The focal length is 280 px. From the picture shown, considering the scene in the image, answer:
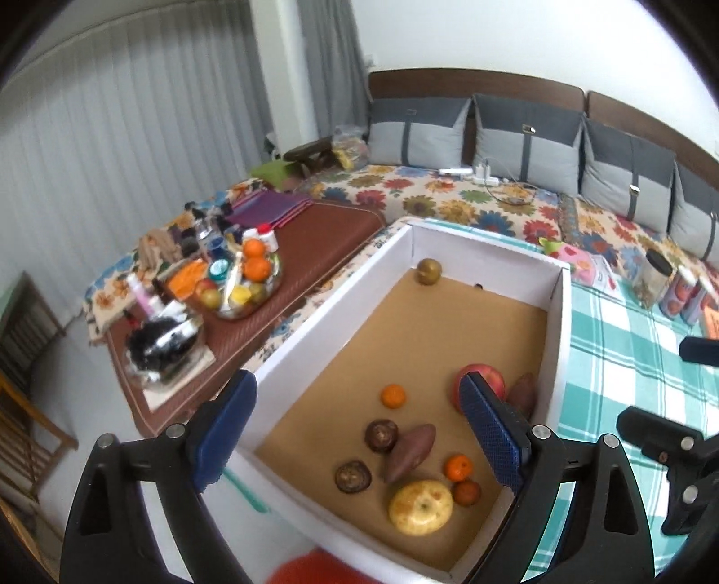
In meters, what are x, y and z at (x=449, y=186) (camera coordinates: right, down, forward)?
(0.401, -0.477, 1.080)

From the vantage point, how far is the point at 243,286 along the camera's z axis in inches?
23.47

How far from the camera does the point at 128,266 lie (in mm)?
799

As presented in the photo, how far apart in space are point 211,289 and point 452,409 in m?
0.56

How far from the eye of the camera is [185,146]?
6.623 feet

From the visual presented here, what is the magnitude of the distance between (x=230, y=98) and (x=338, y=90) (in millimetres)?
1645

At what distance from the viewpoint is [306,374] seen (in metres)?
0.37

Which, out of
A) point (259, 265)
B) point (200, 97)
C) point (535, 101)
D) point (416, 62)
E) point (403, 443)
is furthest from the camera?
point (200, 97)

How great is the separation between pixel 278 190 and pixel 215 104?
71.43 inches

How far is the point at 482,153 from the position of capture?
1132 mm

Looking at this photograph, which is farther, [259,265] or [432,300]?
[259,265]

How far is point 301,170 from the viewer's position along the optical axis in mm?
1516

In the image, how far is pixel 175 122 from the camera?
5.928ft

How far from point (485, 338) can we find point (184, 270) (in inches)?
31.39

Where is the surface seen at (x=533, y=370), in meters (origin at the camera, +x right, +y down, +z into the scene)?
(0.269, 0.111, 0.348)

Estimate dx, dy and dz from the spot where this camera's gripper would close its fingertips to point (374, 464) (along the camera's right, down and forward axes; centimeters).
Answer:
(2.2, 16.6, 15.9)

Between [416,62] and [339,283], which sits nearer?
[339,283]

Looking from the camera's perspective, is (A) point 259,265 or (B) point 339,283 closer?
(B) point 339,283

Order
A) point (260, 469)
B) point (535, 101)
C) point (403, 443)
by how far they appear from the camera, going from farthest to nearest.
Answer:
1. point (535, 101)
2. point (403, 443)
3. point (260, 469)

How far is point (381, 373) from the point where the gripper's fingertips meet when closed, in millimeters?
270

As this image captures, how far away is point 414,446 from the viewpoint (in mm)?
271

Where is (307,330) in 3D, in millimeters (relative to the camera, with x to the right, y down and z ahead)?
(-60, 41, 338)

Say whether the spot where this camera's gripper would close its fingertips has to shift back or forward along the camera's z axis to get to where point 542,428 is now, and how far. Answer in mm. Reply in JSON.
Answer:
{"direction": "back", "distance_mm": 63}

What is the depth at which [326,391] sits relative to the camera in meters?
0.37

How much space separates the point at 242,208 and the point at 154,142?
1806 mm

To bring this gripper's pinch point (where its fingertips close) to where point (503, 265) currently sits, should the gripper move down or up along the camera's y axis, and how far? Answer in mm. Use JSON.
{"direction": "up", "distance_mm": 91}

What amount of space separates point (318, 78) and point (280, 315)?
60.06 inches
